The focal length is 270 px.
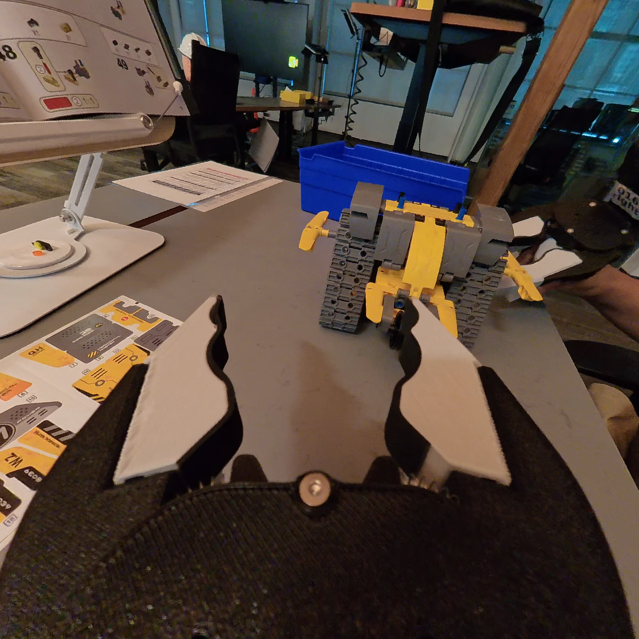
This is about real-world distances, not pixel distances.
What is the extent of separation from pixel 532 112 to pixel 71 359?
9.914ft

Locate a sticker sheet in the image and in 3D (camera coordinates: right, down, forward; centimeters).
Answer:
(69, 366), at (-19.6, 3.7, 21.1)

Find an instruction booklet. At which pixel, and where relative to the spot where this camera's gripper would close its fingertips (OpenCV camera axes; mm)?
[76, 59], offset (-193, -192, 60)

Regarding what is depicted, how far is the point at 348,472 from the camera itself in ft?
0.588

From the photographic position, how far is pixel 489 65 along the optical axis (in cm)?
477.5

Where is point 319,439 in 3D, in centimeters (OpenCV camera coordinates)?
(0.0, 8.7, 19.3)

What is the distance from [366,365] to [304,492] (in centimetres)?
20.5

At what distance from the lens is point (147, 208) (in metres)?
0.448

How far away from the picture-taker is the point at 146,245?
354mm

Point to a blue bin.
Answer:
[376, 176]

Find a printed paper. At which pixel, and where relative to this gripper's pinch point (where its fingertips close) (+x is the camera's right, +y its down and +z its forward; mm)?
(204,183), offset (-248, -278, 424)

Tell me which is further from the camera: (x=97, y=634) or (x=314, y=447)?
(x=314, y=447)

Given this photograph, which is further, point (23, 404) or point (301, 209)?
point (301, 209)

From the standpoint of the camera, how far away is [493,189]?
2388 millimetres

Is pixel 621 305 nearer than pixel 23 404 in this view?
No

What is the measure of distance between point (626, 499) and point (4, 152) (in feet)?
1.622

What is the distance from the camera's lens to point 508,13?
3.538ft

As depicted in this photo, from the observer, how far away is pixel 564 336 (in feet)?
5.136

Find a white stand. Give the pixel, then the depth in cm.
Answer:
(69, 242), 32.6 cm

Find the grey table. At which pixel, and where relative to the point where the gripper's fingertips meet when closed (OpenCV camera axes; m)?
(269,263), offset (-0.068, -0.063, 0.216)

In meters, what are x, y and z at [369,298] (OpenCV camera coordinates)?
(0.040, -0.017, 0.214)

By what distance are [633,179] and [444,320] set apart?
23.9 cm

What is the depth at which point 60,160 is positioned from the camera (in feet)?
9.036
